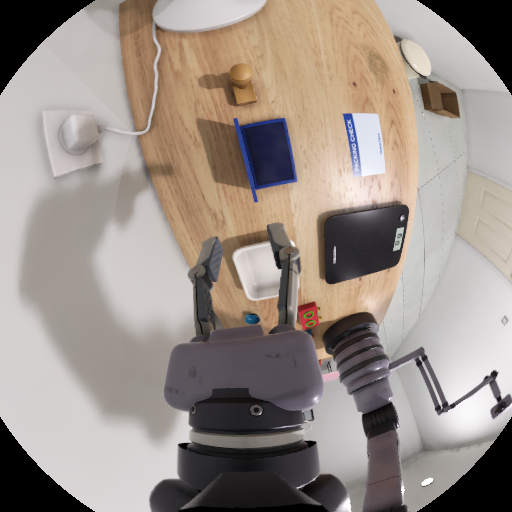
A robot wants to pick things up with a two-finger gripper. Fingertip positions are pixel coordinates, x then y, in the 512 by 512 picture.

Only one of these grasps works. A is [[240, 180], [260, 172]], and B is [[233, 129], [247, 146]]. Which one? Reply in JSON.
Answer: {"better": "A", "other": "too_narrow"}

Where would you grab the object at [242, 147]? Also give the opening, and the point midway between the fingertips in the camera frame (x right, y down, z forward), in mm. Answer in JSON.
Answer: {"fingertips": [[236, 161], [256, 157]], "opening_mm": 27, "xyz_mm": [-13, -129, 220]}

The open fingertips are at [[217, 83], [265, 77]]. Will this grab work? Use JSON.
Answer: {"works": true}

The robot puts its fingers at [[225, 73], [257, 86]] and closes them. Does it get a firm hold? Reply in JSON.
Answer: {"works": true}

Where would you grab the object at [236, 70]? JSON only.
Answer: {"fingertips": [[223, 81], [259, 78]]}

